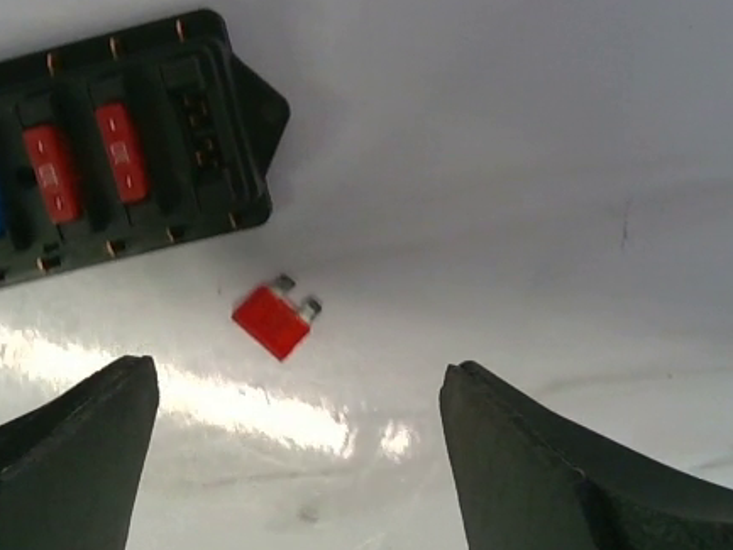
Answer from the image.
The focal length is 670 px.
**How far into the scene is pixel column 68, row 307, counting from the camera in centimeters? No need to be exact.**
Somewhere near 17 centimeters.

**Check whether the distance from the camera to pixel column 134, row 451 is below 7.2 centimeters. Reply YES or NO.**
NO

**depth from camera for pixel column 36, row 49
(in centimeters) No need to be exact.**
Around 15 centimeters.

**which one is more distant pixel column 642, row 104 or pixel column 137, row 374**
That's pixel column 642, row 104.

